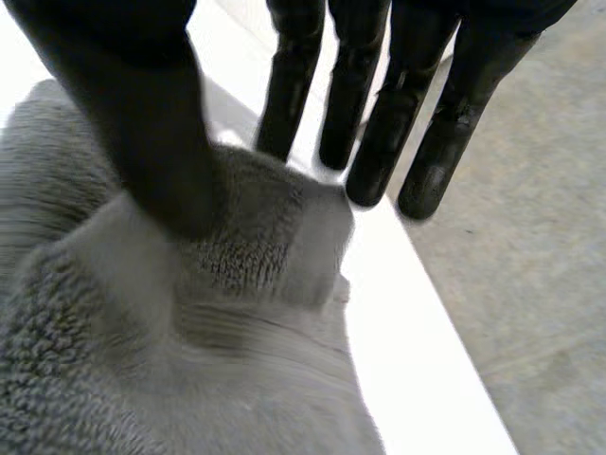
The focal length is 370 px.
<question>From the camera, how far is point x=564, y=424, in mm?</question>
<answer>about 492 mm</answer>
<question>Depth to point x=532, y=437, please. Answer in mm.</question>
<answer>about 508 mm</answer>
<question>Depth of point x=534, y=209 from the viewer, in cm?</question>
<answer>about 59.6 cm</answer>
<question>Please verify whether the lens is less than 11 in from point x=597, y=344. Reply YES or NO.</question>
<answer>NO</answer>
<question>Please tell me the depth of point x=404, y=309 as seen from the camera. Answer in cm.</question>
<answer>about 47.1 cm</answer>
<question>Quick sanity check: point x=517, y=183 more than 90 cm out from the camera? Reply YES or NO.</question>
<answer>NO</answer>
